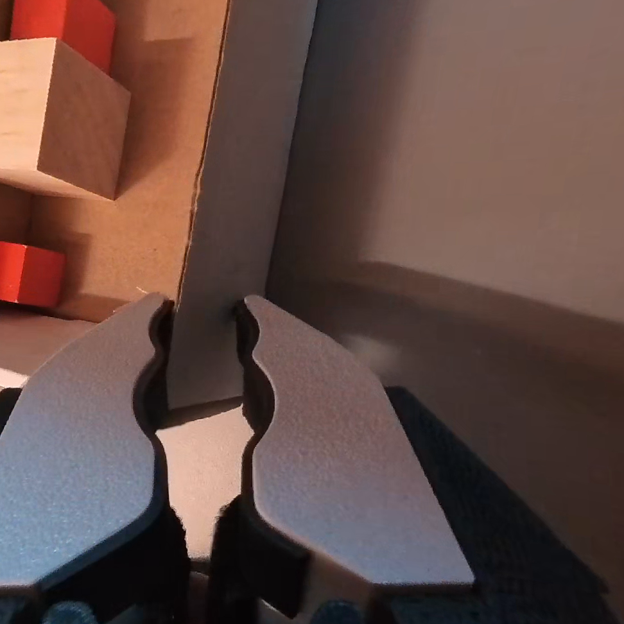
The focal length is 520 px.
What's the distance to the surface at (x=550, y=355) from the camera position?
A) 295 mm
B) 142 mm
C) 68 mm
D) 33 mm

B) 142 mm

how far past the surface at (x=400, y=431) is the surface at (x=621, y=121), depth-wise
A) 38 mm
B) 26 mm
C) 18 mm
D) 54 mm

D) 54 mm

How far away does the surface at (x=497, y=409) sit from the point where this was shot?
A) 144 mm
B) 369 mm
C) 90 mm
D) 230 mm

A) 144 mm

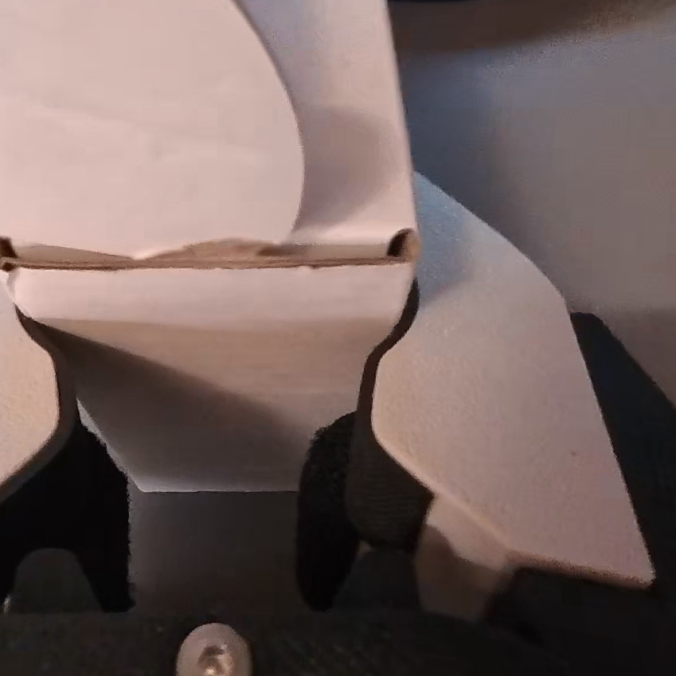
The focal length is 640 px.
What's the distance to the surface at (x=63, y=296) from the camera position?
A) 23 mm
B) 78 mm
C) 42 mm
D) 143 mm

B) 78 mm

how far past the surface at (x=531, y=478) is the surface at (x=538, y=72), depth-wise
A) 167 mm
B) 295 mm

A) 167 mm

How far away does the surface at (x=30, y=526) sit from the point where this was shot?
A) 69 mm
B) 106 mm
C) 162 mm
D) 45 mm

A) 69 mm

